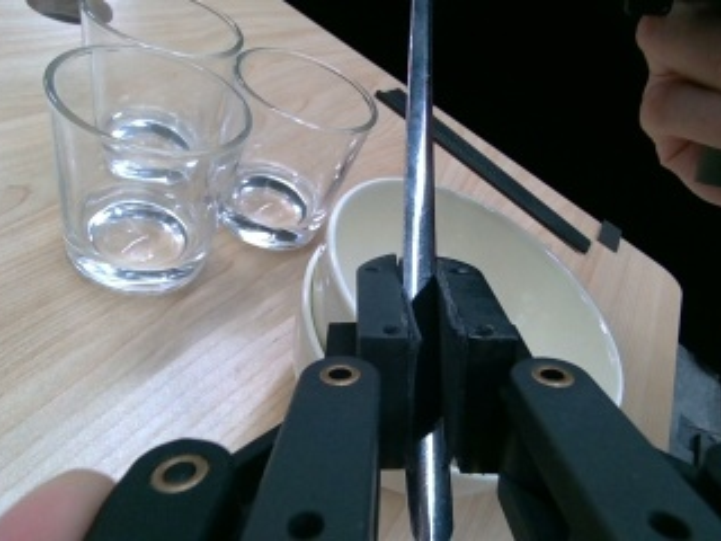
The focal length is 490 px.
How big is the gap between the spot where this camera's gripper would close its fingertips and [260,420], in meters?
0.122

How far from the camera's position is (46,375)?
0.186m

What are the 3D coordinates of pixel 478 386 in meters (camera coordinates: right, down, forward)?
(0.018, 0.018, 0.076)

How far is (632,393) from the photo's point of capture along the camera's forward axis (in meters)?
0.309

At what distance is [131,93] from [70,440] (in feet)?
0.475

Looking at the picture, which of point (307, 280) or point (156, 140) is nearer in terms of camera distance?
point (307, 280)

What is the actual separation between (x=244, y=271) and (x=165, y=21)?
0.140 metres

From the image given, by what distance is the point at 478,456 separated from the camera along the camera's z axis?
0.078 m

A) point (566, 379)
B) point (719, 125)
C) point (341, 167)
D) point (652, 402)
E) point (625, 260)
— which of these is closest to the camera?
point (566, 379)

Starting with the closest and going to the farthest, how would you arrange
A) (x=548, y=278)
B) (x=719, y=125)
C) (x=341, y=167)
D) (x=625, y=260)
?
(x=719, y=125) < (x=548, y=278) < (x=341, y=167) < (x=625, y=260)

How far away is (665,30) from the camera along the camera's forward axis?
159mm

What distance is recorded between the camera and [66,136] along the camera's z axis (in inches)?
6.58

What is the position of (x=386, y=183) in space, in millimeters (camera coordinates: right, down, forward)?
(11, -35, 199)

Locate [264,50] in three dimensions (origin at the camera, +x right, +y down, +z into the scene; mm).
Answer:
(-49, -113, 251)

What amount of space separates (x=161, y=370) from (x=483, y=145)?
0.381 meters

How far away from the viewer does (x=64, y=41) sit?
33.8cm

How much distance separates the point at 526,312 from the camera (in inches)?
8.75

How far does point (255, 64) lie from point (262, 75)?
0.035 ft

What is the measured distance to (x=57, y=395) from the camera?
183 mm

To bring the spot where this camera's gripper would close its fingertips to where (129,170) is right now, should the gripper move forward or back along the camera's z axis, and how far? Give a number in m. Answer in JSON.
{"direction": "forward", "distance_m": 0.058}

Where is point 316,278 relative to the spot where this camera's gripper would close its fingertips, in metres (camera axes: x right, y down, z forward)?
(-0.028, -0.004, 0.058)

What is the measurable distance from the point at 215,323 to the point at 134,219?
2.47 inches

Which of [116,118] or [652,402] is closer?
[116,118]

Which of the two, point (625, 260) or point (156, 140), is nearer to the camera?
point (156, 140)

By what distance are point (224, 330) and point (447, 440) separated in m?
0.166

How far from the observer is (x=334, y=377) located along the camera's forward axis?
0.236 ft

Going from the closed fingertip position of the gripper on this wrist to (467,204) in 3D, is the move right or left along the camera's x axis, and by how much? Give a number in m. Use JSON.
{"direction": "right", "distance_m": 0.036}
